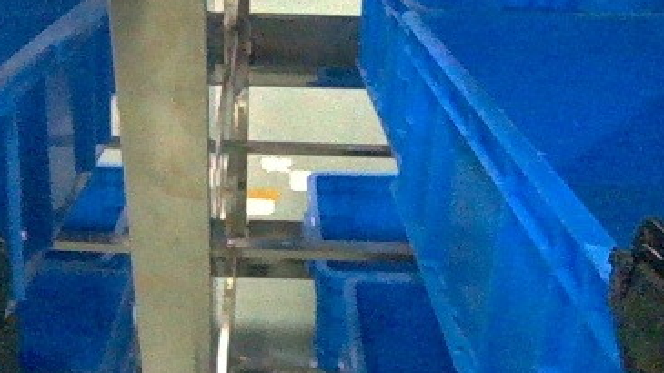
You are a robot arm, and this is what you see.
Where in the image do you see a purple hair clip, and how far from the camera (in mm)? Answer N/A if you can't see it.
N/A
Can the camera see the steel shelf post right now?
Yes
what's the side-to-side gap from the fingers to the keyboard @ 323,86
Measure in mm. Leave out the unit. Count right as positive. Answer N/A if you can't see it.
N/A
